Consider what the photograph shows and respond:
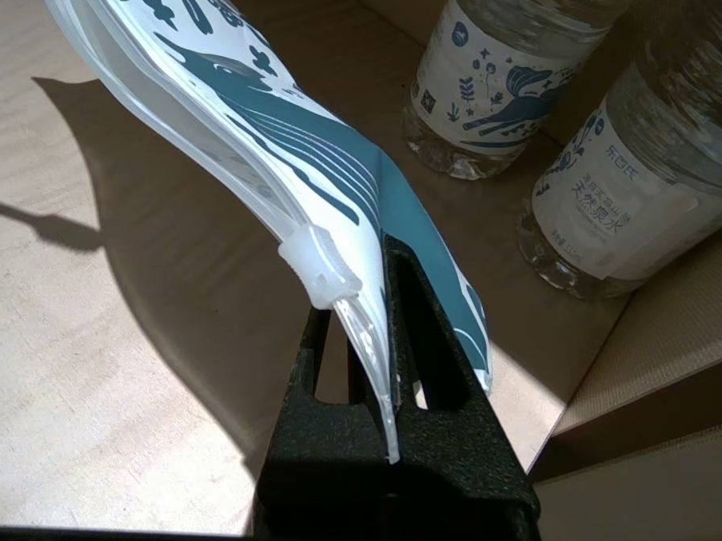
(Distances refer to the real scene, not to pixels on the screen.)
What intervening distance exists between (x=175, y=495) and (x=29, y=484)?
47mm

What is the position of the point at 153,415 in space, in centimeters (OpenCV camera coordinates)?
(-7.6, 5.2, 18.1)

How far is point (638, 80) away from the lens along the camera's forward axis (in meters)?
0.20

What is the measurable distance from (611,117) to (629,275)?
0.07 metres

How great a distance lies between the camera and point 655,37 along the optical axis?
19.5 cm

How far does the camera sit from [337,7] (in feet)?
1.13

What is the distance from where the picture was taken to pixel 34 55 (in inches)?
9.94

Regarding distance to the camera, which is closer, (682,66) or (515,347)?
(682,66)

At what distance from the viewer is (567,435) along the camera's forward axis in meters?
0.21

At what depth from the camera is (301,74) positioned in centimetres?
29.8

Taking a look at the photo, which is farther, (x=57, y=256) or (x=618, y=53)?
(x=618, y=53)

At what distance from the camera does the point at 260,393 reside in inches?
7.72

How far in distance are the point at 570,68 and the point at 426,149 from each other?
3.06 inches

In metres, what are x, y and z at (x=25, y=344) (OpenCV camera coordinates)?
(-0.124, 0.027, 0.180)

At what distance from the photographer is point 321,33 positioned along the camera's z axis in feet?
1.06

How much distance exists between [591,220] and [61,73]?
0.869 feet

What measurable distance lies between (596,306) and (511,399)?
3.07 inches

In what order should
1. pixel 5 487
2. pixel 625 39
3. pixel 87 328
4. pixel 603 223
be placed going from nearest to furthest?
pixel 5 487 → pixel 87 328 → pixel 603 223 → pixel 625 39

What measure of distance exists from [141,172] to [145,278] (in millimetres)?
57

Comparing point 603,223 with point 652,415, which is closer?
point 652,415

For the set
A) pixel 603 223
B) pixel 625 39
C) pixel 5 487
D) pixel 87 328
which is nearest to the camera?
pixel 5 487

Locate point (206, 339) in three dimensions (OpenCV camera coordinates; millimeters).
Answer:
(-62, 27, 201)

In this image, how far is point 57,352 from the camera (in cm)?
18.2
